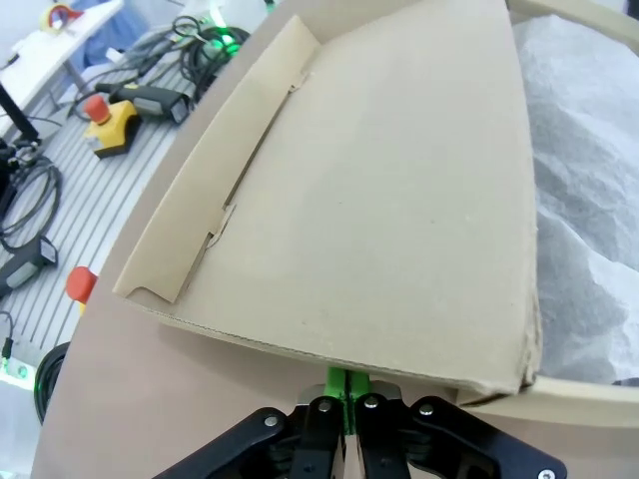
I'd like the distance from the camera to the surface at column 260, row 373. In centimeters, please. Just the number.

23.0

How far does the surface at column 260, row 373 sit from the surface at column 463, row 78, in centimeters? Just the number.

22.0

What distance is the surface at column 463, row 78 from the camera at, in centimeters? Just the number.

17.2

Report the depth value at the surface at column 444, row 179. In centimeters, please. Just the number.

14.7

